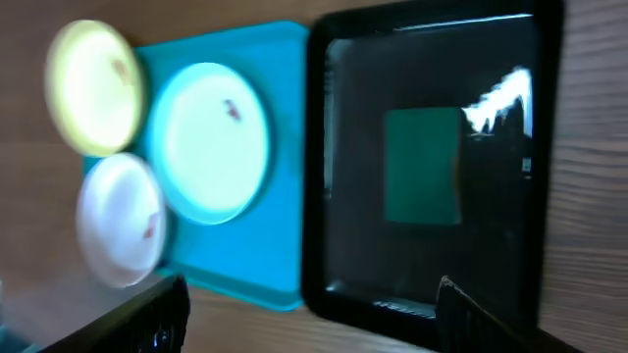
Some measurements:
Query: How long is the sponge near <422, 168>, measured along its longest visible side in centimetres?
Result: About 9.1 cm.
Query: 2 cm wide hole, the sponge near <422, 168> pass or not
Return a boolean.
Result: False
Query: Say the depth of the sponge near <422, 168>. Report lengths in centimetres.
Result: Its depth is about 25.5 cm.
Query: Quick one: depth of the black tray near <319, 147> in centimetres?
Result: Its depth is about 31.0 cm.
